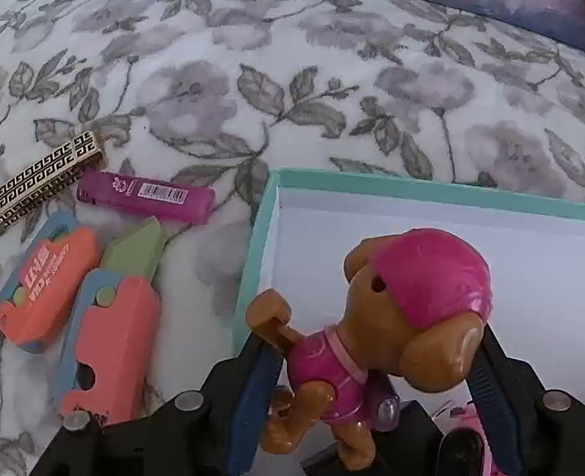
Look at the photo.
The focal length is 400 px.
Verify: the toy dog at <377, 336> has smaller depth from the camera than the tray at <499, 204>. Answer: Yes.
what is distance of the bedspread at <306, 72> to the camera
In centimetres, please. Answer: 24.8cm.
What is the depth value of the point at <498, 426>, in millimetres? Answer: 73mm.
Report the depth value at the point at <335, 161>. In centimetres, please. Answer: 21.6cm.
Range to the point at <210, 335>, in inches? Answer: 6.9in.
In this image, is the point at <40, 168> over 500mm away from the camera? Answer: No.
